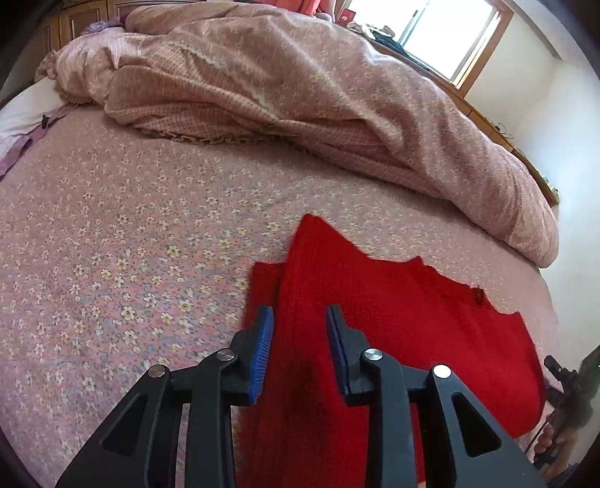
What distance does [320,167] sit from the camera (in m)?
0.293

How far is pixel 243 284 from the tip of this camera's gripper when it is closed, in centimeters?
6.6

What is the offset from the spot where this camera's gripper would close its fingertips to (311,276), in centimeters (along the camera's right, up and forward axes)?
(0.9, 1.6, 5.1)

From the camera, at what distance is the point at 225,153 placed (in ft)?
0.842

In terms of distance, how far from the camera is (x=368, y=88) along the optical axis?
0.229 metres

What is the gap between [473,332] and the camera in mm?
207

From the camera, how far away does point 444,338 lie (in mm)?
188

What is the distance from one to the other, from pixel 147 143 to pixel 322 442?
1.168 feet

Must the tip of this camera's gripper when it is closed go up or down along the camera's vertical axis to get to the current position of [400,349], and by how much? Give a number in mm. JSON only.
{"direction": "down", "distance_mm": 43}

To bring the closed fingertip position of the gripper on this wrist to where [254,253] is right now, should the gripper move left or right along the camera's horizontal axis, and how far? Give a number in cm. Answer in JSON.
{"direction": "left", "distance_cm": 4.0}

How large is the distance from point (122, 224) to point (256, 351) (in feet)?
0.590

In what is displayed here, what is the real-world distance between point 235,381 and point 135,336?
109 mm

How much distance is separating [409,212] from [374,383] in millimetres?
298

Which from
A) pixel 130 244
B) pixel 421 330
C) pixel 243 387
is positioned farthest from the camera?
pixel 421 330

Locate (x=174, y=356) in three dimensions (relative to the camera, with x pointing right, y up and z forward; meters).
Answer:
(-0.086, -0.070, 0.128)

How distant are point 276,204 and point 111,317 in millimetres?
188

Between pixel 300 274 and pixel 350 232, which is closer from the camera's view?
pixel 300 274

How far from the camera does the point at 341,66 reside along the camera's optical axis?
0.739ft

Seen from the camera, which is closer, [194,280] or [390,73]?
[194,280]

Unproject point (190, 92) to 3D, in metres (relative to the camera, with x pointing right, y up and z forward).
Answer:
(-0.135, 0.196, 0.209)

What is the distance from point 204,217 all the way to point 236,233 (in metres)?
0.035

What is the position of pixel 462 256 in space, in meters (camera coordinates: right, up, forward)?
(0.264, -0.007, 0.309)

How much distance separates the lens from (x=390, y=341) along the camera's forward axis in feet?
0.537

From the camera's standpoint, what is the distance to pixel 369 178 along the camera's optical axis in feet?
1.044

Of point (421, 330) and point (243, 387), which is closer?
point (243, 387)

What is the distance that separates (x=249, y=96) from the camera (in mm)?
227

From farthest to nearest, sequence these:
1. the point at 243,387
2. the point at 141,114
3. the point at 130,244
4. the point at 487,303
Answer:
the point at 487,303, the point at 141,114, the point at 130,244, the point at 243,387
